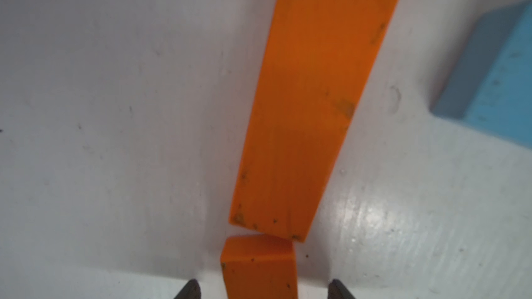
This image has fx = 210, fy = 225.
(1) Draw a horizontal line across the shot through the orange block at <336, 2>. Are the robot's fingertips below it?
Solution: yes
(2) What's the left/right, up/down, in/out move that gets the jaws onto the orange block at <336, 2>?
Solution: 2.0 cm right, 9.8 cm up, 0.2 cm forward
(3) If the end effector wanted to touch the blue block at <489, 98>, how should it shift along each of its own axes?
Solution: 6.2 cm right, 7.8 cm up, 0.4 cm back
